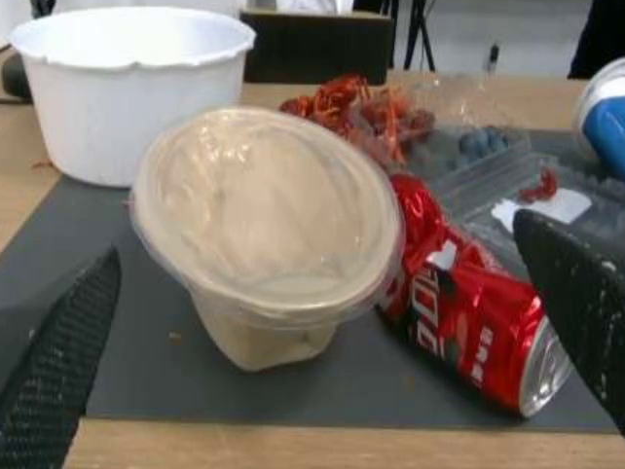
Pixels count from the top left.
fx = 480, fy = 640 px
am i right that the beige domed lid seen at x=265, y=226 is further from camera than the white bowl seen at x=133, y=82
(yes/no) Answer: no
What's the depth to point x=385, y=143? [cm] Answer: roughly 45.4 centimeters
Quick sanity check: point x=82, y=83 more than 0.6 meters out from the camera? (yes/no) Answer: no
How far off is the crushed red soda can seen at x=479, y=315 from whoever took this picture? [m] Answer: roughly 0.245 meters
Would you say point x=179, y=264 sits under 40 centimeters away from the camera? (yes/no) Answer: yes
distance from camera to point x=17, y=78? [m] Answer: roughly 0.564 meters
